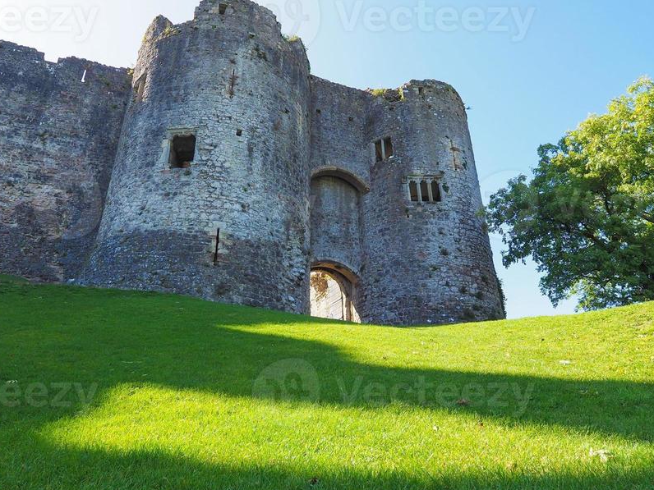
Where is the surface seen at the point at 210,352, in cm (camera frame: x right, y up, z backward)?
(-211, -192, -863)

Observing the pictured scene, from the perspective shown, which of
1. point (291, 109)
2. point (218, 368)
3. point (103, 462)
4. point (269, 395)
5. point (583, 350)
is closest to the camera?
point (103, 462)

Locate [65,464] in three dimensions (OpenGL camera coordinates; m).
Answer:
(-1.95, -1.62, -3.48)

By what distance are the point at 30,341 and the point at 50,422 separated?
15.3 ft

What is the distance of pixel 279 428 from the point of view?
467 cm

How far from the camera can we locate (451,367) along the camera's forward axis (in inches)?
320

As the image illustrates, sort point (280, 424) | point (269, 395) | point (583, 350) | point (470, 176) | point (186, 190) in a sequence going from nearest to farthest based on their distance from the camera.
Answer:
1. point (280, 424)
2. point (269, 395)
3. point (583, 350)
4. point (186, 190)
5. point (470, 176)

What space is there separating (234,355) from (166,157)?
12340mm

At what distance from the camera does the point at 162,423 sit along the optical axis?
184 inches

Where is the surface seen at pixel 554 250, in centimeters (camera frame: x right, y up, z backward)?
(925, -19, -2137)

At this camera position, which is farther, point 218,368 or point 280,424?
point 218,368

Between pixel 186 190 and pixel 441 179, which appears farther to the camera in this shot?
pixel 441 179

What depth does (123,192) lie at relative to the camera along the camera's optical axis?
18382mm

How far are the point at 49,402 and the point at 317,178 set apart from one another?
21167 mm

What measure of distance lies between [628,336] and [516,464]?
7573 millimetres

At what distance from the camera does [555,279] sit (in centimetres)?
2069

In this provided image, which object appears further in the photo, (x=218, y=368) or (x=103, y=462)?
(x=218, y=368)

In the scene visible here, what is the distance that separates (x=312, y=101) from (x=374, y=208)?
6805mm

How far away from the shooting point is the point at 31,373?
6640mm

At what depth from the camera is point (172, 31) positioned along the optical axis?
20914mm

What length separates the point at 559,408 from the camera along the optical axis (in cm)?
576

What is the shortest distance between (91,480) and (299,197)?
1814 centimetres

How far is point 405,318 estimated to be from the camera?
72.9 ft
